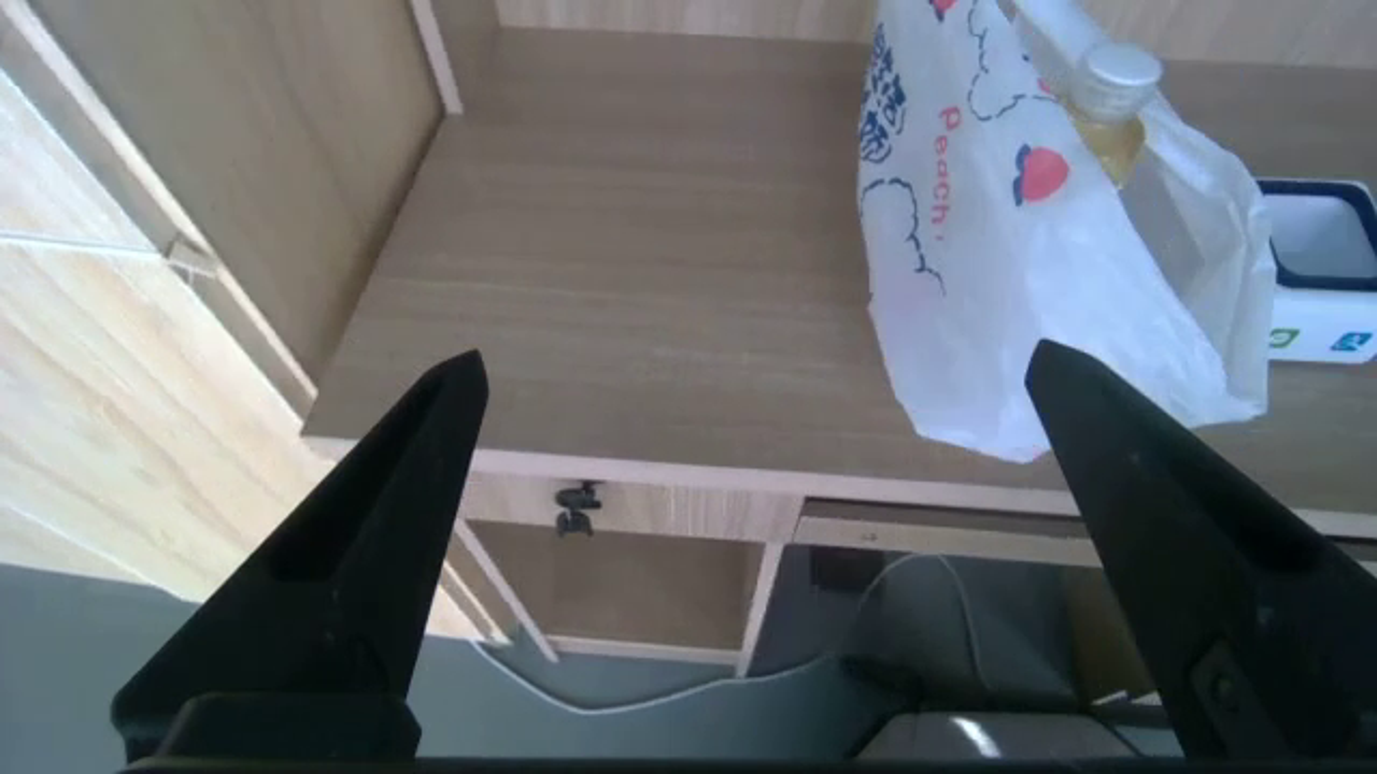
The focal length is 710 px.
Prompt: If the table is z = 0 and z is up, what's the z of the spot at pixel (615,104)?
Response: The spot at pixel (615,104) is 0.0 centimetres above the table.

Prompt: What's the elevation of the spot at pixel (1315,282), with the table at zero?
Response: The spot at pixel (1315,282) is 5.8 centimetres above the table.

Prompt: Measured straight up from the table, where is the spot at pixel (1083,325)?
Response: The spot at pixel (1083,325) is 12.5 centimetres above the table.

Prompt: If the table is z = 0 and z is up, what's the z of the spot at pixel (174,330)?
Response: Relative to the table, the height of the spot at pixel (174,330) is 3.9 centimetres.

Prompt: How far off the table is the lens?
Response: The camera is 37.7 centimetres above the table.

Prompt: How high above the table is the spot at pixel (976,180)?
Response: The spot at pixel (976,180) is 14.0 centimetres above the table.

